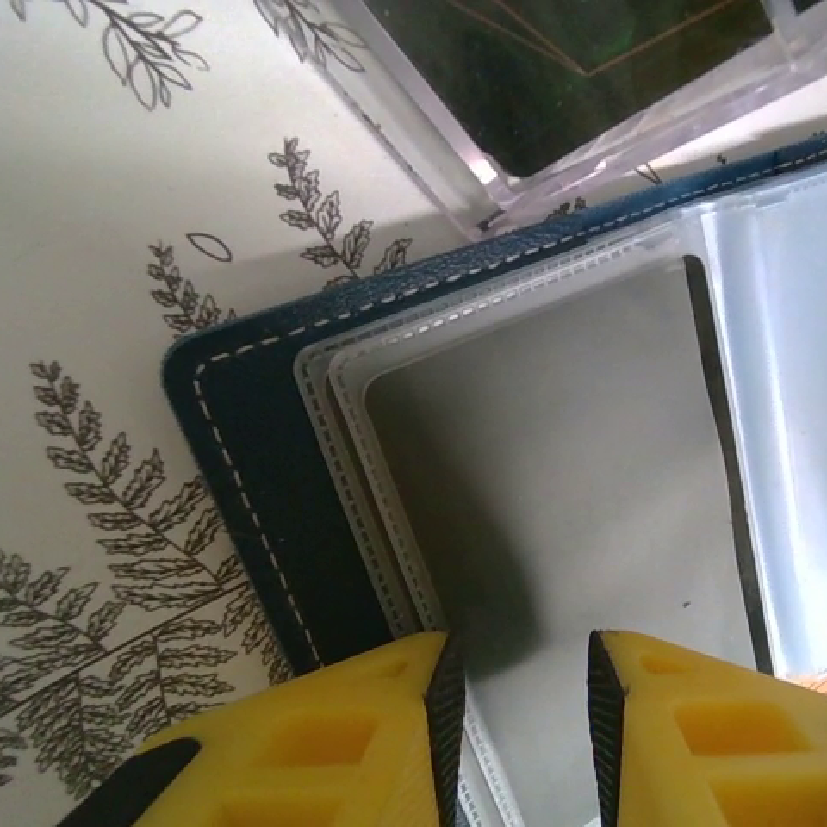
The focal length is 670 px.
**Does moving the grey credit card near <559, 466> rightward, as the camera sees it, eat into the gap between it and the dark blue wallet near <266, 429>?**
no

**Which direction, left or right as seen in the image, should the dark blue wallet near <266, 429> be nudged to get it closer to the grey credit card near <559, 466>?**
right

